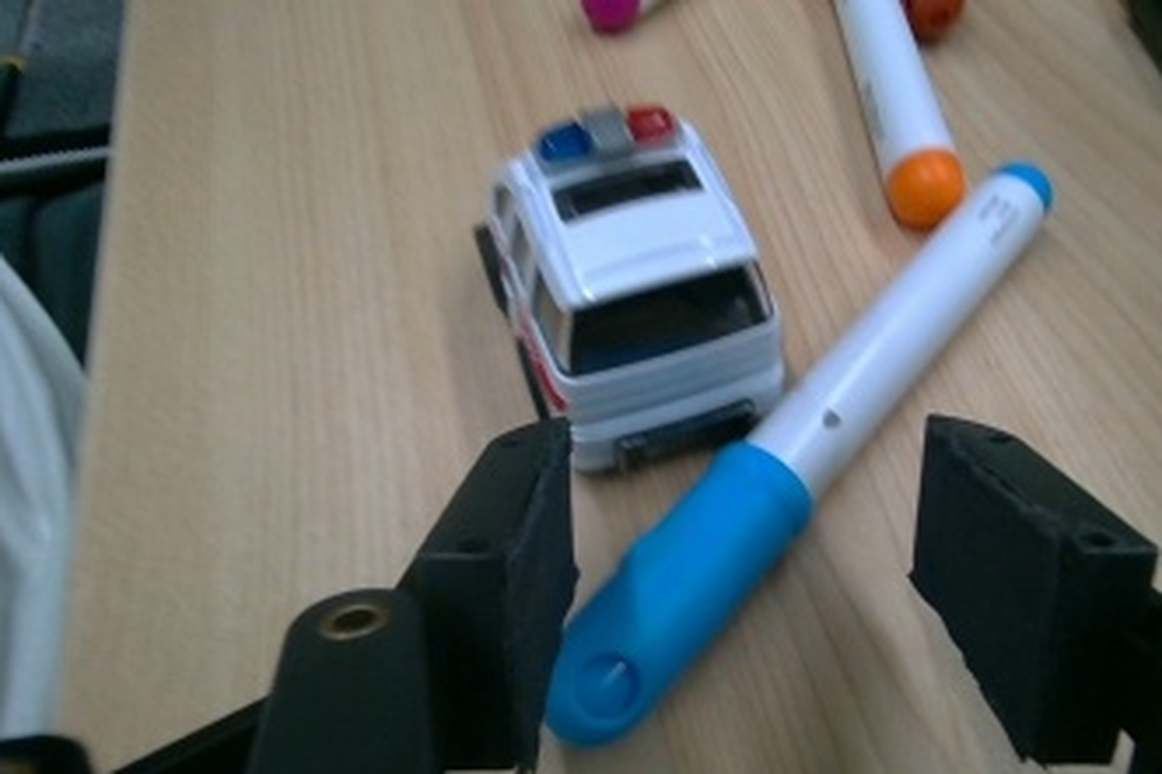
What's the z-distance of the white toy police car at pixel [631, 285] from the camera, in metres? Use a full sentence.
The white toy police car at pixel [631, 285] has a depth from the camera of 0.10 metres.
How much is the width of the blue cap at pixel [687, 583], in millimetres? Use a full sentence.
The blue cap at pixel [687, 583] is approximately 16 millimetres in width.
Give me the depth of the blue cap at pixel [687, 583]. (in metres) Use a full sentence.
The distance between the lens and the blue cap at pixel [687, 583] is 0.10 metres.
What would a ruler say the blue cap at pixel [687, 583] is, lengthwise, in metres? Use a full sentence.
The longest visible dimension of the blue cap at pixel [687, 583] is 0.05 metres.
